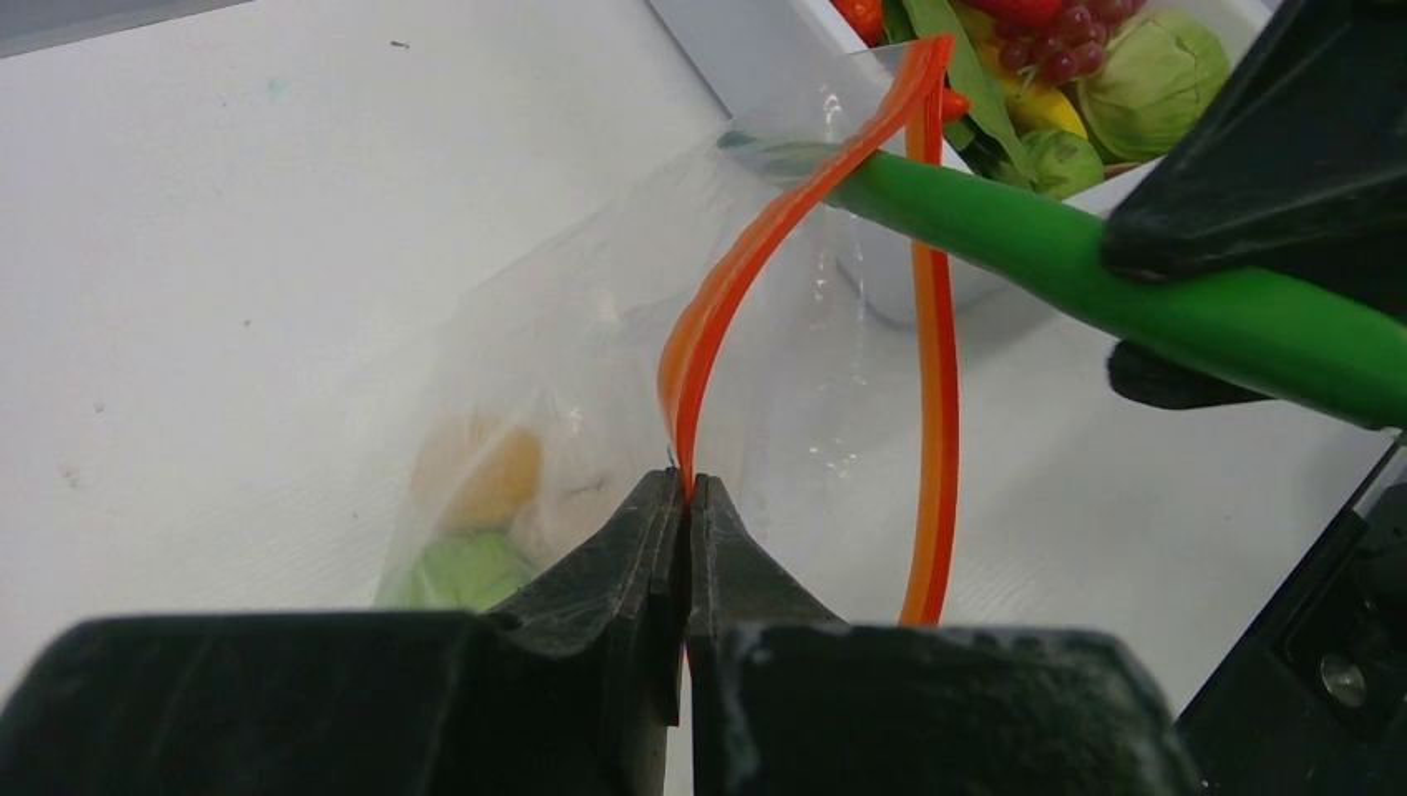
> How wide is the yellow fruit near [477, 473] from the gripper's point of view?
~0.064 m
